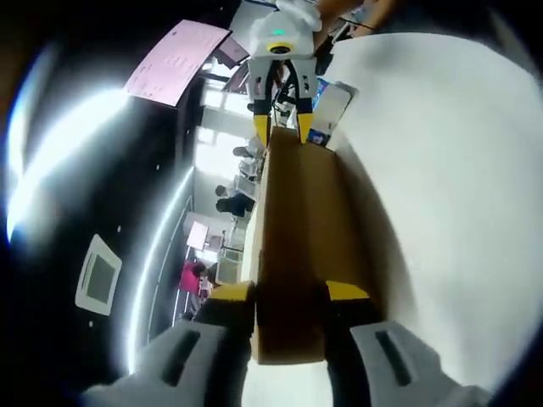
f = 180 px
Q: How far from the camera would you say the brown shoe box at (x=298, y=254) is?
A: approximately 4.9 inches
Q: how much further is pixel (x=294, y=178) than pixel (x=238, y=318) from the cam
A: approximately 4.6 inches
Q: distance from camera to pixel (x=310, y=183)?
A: approximately 7.5 inches
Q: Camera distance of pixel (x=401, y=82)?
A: approximately 5.9 inches
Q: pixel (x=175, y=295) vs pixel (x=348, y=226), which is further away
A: pixel (x=175, y=295)
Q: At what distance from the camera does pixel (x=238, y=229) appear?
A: approximately 115.2 inches
